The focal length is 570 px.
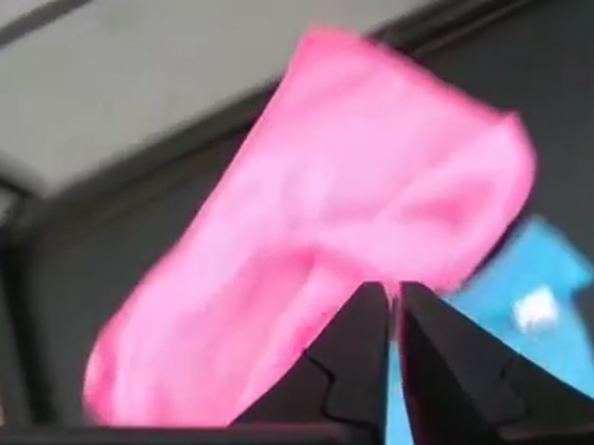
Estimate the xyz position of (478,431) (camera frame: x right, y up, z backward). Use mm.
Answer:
(20, -23, -61)

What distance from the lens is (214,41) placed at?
1.48 meters

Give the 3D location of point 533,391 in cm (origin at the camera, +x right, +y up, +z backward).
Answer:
(2.7, -1.9, -6.3)

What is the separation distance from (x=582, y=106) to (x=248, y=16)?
1.25 metres

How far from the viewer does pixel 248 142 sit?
384 mm

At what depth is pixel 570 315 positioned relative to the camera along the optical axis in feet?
1.01

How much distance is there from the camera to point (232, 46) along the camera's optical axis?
1.46 meters

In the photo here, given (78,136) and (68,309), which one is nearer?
(68,309)

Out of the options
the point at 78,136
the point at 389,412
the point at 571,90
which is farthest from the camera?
the point at 78,136

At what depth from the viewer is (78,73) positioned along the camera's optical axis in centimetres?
156.2

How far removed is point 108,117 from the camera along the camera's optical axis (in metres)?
1.49

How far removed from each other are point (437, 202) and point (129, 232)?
0.692 ft

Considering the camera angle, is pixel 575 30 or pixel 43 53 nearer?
pixel 575 30

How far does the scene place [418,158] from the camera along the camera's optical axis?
356mm

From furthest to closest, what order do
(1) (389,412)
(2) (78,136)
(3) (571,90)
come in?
(2) (78,136) → (3) (571,90) → (1) (389,412)

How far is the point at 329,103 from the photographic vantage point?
375 millimetres

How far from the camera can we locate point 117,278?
1.293 feet

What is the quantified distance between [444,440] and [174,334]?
301 millimetres

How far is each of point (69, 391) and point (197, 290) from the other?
0.350 ft

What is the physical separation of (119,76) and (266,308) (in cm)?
133.5

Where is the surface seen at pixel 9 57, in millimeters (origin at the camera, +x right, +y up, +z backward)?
(-800, 463, -1645)

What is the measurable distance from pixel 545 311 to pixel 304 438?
0.30 m

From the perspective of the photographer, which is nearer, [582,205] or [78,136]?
[582,205]
